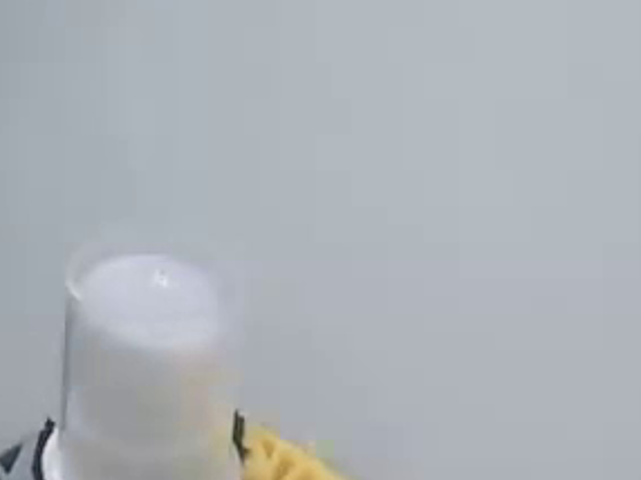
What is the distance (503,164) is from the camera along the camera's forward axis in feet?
2.432

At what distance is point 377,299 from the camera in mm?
792

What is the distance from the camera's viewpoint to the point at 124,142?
969 millimetres

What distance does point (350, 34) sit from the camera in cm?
82.9

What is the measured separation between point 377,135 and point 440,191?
7.3 cm

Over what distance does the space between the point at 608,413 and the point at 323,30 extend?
1.222ft

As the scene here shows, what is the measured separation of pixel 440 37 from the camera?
0.781 metres

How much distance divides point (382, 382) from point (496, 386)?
0.092 m

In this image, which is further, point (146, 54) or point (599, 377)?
point (146, 54)

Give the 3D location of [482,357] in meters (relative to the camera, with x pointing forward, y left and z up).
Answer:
(0.737, -0.113, -0.083)

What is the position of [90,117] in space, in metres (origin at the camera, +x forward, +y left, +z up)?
(1.001, 0.229, 0.123)

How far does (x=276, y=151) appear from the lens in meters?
0.861

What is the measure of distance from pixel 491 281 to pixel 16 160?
0.562 m

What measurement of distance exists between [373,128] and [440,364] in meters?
0.190

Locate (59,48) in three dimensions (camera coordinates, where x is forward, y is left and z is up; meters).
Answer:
(1.037, 0.270, 0.200)

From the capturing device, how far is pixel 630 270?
684 millimetres

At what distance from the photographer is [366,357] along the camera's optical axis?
79.3 centimetres

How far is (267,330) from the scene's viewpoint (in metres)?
0.850

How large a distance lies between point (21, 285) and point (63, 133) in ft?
0.551
